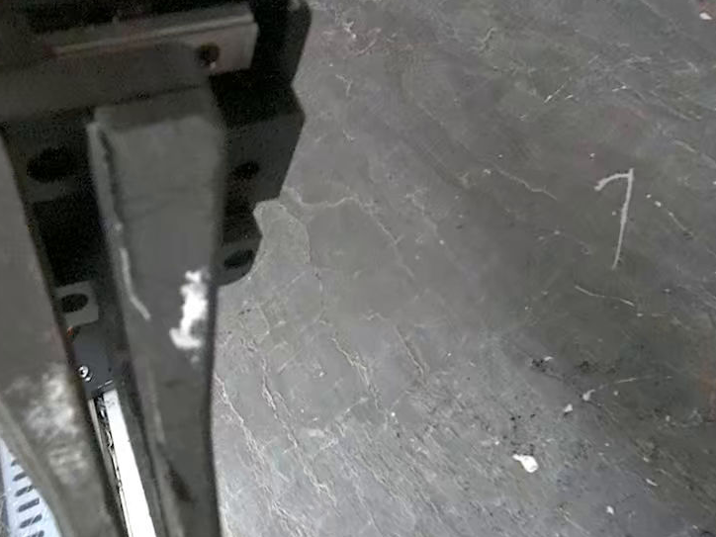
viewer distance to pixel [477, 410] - 42 cm
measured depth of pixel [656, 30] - 53 cm
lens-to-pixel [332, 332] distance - 45 cm
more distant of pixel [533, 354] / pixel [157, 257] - pixel [533, 354]
